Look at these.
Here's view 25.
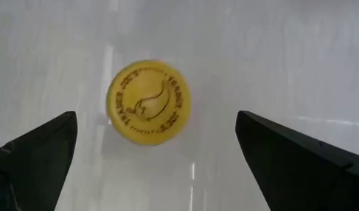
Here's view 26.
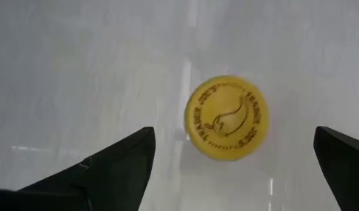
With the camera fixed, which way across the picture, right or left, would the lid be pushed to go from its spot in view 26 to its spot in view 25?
left
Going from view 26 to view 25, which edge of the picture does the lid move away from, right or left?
right
